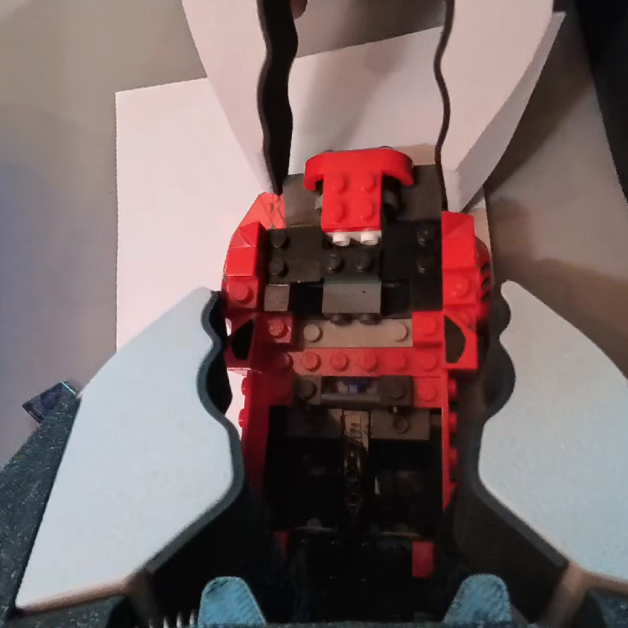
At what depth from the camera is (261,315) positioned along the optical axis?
13.7 cm

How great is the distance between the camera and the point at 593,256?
0.454 feet

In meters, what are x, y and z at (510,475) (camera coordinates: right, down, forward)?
(0.029, 0.024, 0.071)

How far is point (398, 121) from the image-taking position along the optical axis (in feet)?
0.534

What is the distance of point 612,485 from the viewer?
0.068 m

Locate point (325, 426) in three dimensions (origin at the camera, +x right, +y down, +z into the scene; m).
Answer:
(0.004, 0.031, 0.136)

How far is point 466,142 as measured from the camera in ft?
0.403

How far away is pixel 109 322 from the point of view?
18.3cm

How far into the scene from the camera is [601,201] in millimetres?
141

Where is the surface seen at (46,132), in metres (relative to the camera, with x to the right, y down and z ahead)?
(-0.104, -0.071, 0.208)

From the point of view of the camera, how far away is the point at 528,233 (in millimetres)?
145

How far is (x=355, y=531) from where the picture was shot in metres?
0.129
